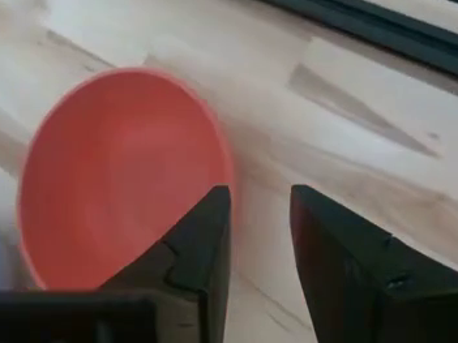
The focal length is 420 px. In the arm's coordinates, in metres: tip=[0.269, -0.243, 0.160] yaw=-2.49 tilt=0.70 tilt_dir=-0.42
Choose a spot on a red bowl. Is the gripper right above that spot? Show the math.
Red bowl: at (120, 178)
Going straight down, the gripper lands at: (340, 219)
Offset right in the image ≈ -0.158 m
Offset up in the image ≈ 0.032 m
Image right, in the arm's axes = (cos(yaw), sin(yaw)) = (cos(-2.49), sin(-2.49)) = (-0.795, -0.606)
Image up, in the arm's axes = (-sin(yaw), cos(yaw)) = (0.606, -0.795)
Move = offset right × image right + offset up × image up = -0.158 × (-0.795, -0.606) + 0.032 × (0.606, -0.795) = (0.145, 0.070) m
Target = tip + move = (0.269, -0.243) + (0.145, 0.070) = (0.414, -0.173) m
Length of the move = √(0.145² + 0.070²) = 0.161 m
Lined up (within 0.02 m)? 0.161 ≥ 0.02, so no
